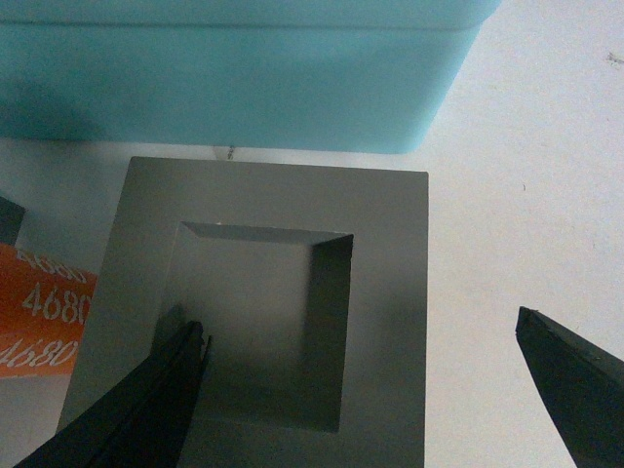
(1) Putting the cylinder at [44, 323] and the square-recess cube at [390, 293] in a lunchbox without changing their sideways order in the image, on which side does the cylinder at [44, 323] end up: right or left?
Solution: left
(2) If the cylinder at [44, 323] and the square-recess cube at [390, 293] were swept leftward together in the camera's view, which of the square-recess cube at [390, 293] or the cylinder at [44, 323] would be at the back, liable to be bumped from behind?
Solution: the square-recess cube
